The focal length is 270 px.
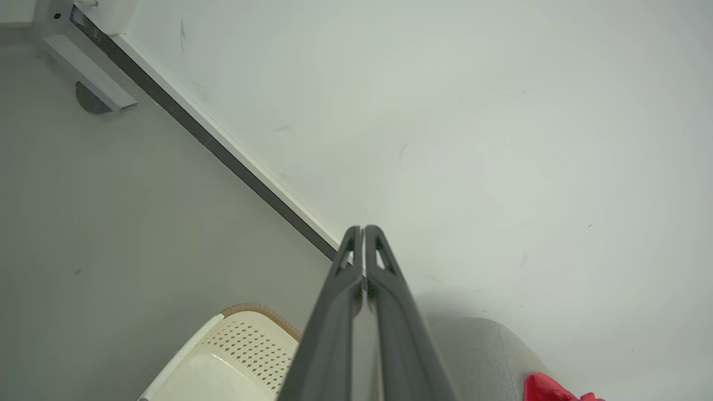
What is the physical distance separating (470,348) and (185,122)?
2.792 ft

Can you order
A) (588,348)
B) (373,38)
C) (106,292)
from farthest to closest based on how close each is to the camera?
(588,348), (373,38), (106,292)

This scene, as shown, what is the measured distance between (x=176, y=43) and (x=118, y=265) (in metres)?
0.456

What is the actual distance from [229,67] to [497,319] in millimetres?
991

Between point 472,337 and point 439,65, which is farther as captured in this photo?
point 472,337

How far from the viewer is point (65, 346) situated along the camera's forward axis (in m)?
0.331

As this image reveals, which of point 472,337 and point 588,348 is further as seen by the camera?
point 588,348

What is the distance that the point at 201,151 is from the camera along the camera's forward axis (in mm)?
658

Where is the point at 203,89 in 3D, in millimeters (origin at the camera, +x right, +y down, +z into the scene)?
(-342, -273, 595)

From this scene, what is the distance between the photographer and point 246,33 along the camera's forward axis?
516mm

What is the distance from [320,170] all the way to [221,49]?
31.8 centimetres

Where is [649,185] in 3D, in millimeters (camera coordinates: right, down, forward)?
(611, -54, 534)

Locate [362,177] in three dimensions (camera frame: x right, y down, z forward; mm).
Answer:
(14, -80, 646)

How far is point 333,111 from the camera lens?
1.875 feet

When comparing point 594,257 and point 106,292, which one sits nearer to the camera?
point 106,292

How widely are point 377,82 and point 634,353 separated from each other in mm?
1127

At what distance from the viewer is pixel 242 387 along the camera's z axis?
1.482ft

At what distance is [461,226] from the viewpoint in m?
0.673

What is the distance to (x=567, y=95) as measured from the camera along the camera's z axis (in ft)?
1.577

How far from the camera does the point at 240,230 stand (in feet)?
2.084

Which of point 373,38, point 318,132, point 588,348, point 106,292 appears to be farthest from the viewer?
point 588,348

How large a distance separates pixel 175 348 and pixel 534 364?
72.4cm

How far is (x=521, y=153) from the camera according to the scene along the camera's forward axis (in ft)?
1.807
